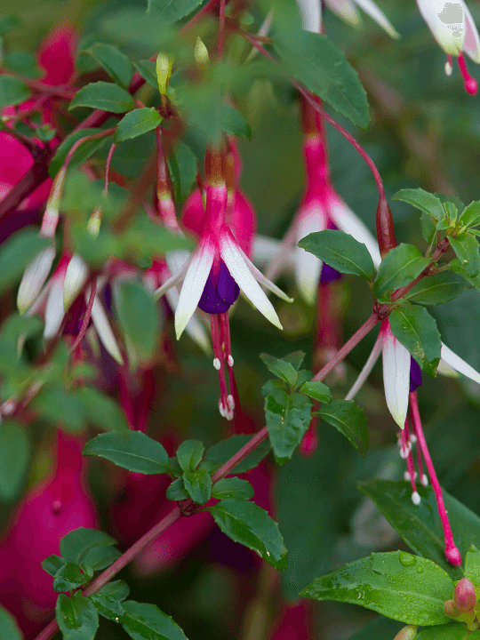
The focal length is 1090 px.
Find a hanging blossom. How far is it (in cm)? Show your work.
Location: (220, 276)
Edge pixels: (212, 151), (228, 418)
Span in pixels = sqrt((228 - 212)^2 + (418 - 151)^2) = 267 px
True span ≈ 5.5 cm
Depth = focal length * true span / span in pixels = 1090 * 5.5 / 267 = 22.5 cm
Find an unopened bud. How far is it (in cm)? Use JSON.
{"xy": [164, 71], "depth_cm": 22.0}
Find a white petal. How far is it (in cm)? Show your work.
Location: (396, 375)
Edge pixels: (388, 321), (401, 428)
Span in pixels = sqrt((401 - 388)^2 + (428 - 321)^2) = 108 px
True span ≈ 2.2 cm
Depth = focal length * true span / span in pixels = 1090 * 2.2 / 108 = 22.2 cm
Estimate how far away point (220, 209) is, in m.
0.230
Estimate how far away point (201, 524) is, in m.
0.297
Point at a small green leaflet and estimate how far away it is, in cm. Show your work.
Location: (388, 587)
Edge pixels: (308, 585), (452, 592)
Span in pixels = sqrt((452 - 308)^2 + (592 - 585)^2) = 144 px
True span ≈ 2.9 cm
Depth = focal length * true span / span in pixels = 1090 * 2.9 / 144 = 22.0 cm
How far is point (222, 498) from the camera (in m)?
0.221
